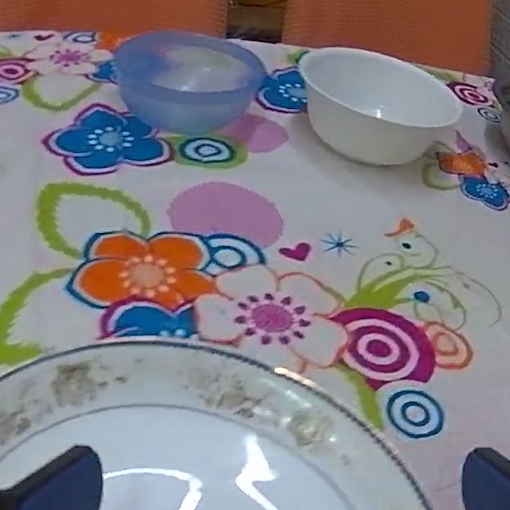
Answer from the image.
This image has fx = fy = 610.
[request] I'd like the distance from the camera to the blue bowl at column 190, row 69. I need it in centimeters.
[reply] Close to 41.0 cm.
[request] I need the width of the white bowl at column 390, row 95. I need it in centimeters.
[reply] Around 9.1 cm across.
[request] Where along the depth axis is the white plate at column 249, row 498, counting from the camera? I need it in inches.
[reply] 8.1 in.
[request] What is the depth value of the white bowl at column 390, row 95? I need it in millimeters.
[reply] Roughly 439 mm.
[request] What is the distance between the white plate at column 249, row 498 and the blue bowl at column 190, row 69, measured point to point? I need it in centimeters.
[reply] Approximately 31.8 cm.
